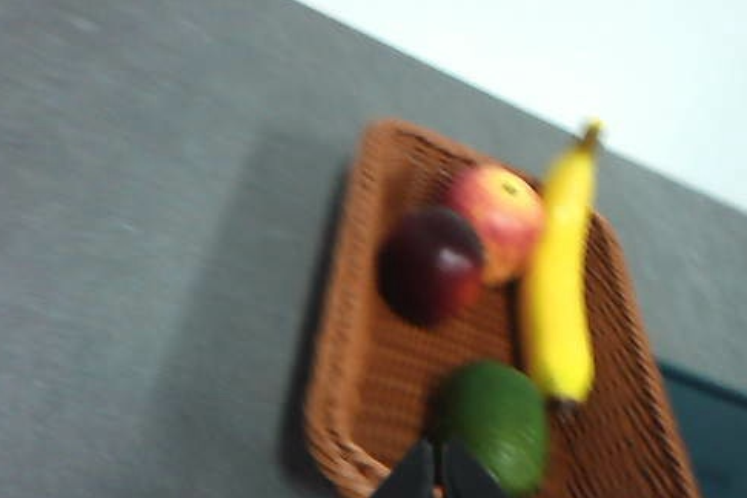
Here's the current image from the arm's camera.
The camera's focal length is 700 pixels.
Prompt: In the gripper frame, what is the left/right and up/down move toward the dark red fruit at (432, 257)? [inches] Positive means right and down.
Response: -0.2, +1.7

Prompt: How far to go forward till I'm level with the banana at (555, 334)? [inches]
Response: 10.4

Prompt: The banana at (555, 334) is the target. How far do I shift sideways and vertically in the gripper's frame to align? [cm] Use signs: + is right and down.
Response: +6.7, +9.3

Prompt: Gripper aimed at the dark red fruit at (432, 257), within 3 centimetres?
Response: No

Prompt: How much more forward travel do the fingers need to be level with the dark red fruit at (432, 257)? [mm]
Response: 254

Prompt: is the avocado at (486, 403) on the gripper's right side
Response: Yes

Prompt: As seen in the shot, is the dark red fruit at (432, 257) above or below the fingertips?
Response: Above

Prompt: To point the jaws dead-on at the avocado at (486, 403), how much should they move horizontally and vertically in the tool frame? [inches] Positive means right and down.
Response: +0.8, +3.5

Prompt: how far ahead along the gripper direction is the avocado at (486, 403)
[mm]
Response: 177

